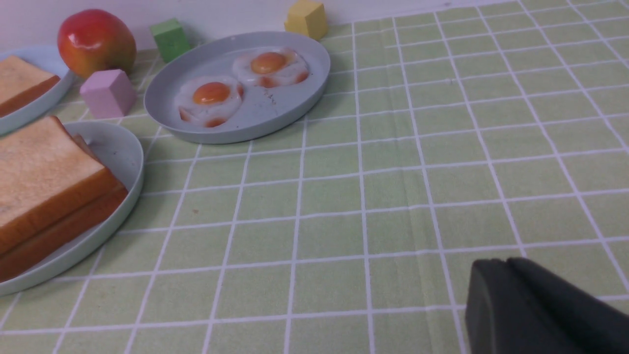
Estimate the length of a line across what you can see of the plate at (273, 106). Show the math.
Actual size ≈ 18.1 cm
Edges: (147, 111), (329, 65)
Size in pixels = √((329 − 147)² + (111 − 65)²) = 188 px
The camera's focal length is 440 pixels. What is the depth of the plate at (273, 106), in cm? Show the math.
Depth = focal length × actual size / size in pixels = 440 × 18.1 / 188 = 42.4 cm
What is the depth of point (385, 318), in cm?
25.5
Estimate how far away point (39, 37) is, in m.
0.565
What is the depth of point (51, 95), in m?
0.487
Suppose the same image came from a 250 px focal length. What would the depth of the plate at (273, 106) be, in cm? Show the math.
Depth = focal length × actual size / size in pixels = 250 × 18.1 / 188 = 24.1 cm
